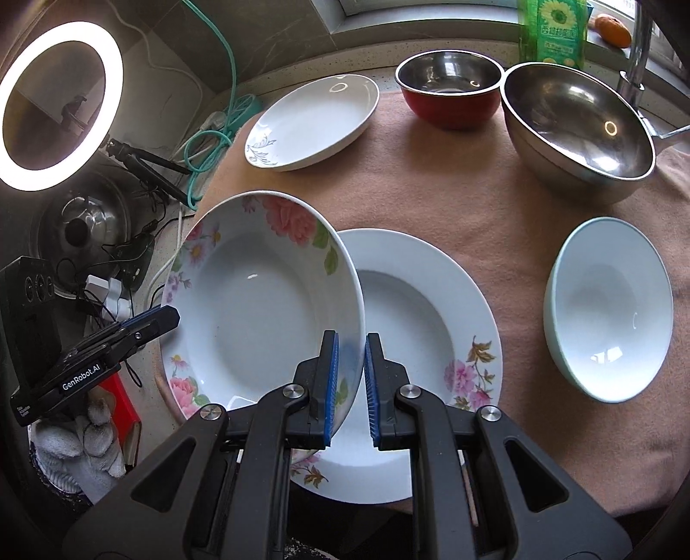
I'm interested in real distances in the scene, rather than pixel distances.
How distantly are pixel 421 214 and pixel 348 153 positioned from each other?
0.11m

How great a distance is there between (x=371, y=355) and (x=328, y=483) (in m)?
0.13

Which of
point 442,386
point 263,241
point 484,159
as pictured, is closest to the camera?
point 442,386

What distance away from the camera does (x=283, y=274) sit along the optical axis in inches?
6.78

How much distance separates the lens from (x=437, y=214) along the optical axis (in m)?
0.21

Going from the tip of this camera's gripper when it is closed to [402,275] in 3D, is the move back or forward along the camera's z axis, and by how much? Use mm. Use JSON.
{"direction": "forward", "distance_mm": 52}

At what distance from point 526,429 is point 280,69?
0.65m

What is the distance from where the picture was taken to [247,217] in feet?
0.56

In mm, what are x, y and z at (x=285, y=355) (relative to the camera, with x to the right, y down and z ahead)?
(-39, 52, 161)

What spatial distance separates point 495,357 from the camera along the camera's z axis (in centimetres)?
13.8

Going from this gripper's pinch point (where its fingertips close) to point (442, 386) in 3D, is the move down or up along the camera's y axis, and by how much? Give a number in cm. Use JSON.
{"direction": "down", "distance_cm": 3.8}

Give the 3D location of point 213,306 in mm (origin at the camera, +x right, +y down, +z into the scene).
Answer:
(-107, 27, 194)

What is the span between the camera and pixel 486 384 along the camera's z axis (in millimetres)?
136

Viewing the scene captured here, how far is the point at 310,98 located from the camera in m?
0.32

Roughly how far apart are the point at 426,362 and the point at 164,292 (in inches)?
8.28

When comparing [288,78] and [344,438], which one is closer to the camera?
[344,438]

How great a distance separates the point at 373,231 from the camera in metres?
0.19

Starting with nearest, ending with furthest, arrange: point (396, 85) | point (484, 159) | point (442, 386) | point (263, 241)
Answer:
point (442, 386), point (263, 241), point (484, 159), point (396, 85)

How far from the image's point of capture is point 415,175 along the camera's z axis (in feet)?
0.74

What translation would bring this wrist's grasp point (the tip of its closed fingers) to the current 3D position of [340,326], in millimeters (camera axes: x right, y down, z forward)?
(-4, -9, 4)

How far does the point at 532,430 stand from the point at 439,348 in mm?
100

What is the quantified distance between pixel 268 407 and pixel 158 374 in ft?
1.09

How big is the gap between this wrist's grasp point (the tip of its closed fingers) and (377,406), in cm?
5.6

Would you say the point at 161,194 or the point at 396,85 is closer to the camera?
the point at 396,85

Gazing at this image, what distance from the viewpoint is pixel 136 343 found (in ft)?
0.46

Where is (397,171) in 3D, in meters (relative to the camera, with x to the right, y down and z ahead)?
(0.048, -0.095, 0.235)

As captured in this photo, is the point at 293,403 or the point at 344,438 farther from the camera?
the point at 344,438
